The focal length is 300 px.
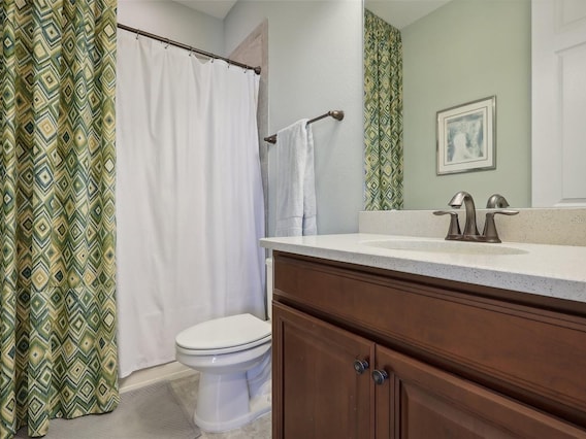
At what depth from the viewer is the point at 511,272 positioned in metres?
0.48

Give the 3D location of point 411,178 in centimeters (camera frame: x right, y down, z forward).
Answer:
(48, -17, 126)

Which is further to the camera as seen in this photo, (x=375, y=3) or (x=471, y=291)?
(x=375, y=3)

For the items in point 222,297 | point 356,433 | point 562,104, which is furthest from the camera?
point 222,297

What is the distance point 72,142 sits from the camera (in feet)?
4.53

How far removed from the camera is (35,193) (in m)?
1.26

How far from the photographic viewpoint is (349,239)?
1101mm

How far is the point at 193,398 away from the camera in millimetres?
1604

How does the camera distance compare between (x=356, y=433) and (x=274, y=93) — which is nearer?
(x=356, y=433)

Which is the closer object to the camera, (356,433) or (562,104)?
(356,433)

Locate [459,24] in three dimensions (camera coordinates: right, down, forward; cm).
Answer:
(59, -69, 109)

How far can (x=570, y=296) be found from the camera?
433mm

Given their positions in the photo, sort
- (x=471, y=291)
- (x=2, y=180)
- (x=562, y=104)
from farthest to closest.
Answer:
1. (x=2, y=180)
2. (x=562, y=104)
3. (x=471, y=291)

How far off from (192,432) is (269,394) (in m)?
0.41

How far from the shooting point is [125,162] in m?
1.64

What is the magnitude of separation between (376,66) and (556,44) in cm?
62

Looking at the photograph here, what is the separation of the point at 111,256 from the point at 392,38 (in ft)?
5.40

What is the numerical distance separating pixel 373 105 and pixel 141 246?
1.43m

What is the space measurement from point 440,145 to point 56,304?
181 centimetres

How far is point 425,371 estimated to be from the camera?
0.60 meters

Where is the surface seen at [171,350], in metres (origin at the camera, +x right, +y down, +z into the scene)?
(-0.73, 0.79, 1.79)

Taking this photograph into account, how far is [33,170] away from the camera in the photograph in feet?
4.18

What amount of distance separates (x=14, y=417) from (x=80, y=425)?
0.26m
